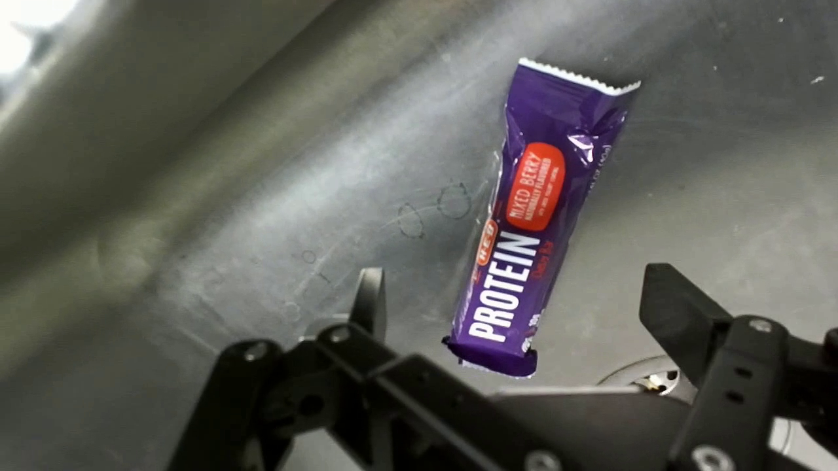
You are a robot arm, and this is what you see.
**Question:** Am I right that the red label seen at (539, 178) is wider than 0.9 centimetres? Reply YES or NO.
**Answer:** YES

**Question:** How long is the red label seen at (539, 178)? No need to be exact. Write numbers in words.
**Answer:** four centimetres

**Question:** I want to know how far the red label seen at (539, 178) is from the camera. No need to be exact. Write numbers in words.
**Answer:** nineteen centimetres

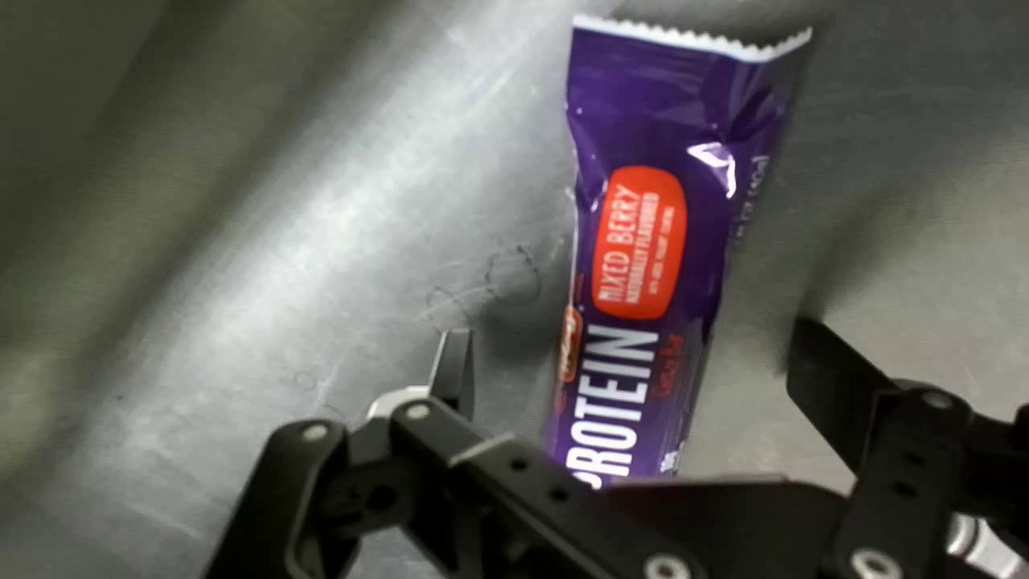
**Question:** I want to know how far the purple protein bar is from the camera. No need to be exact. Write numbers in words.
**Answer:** twelve centimetres

